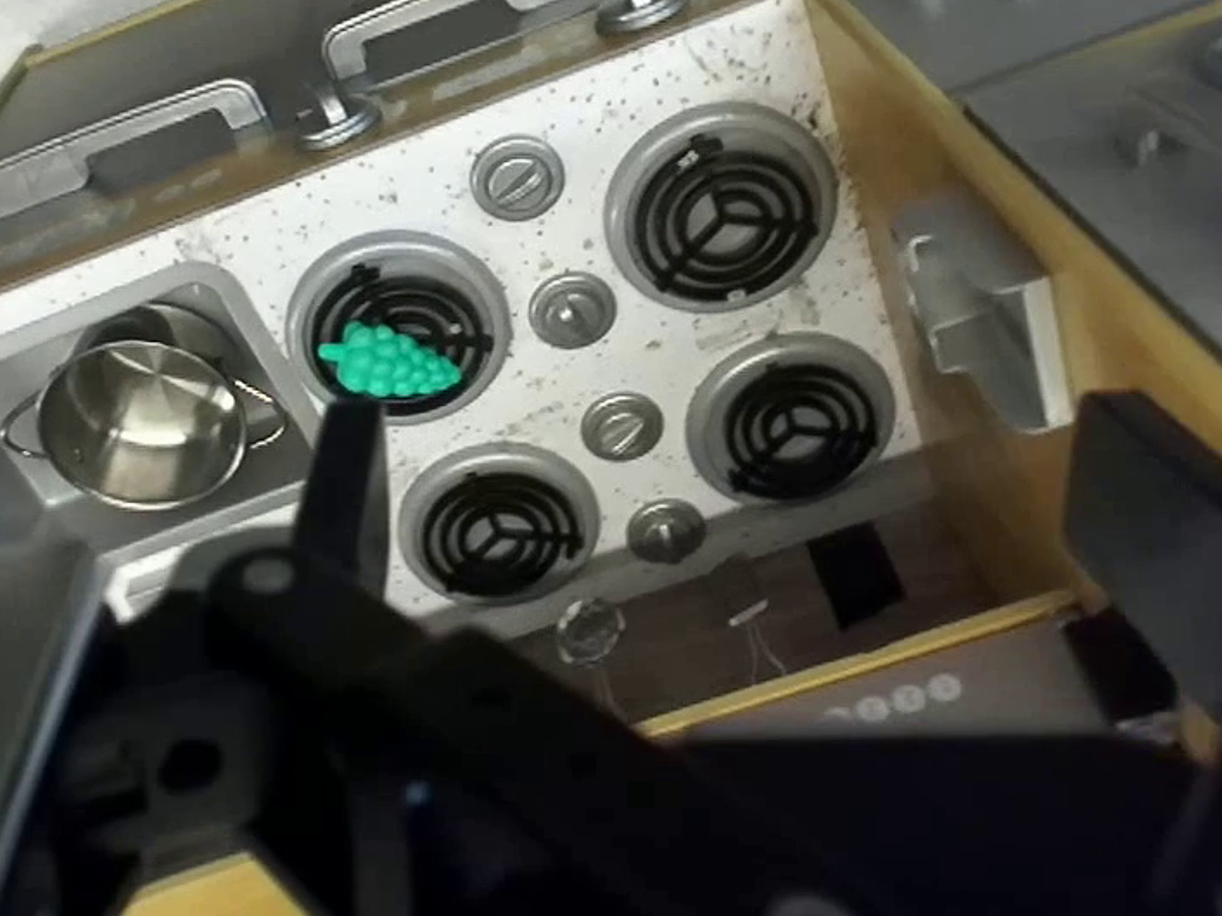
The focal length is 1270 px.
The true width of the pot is 12.8 cm.
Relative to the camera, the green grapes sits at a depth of 71.4 cm.
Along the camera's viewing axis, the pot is 80.6 cm out.
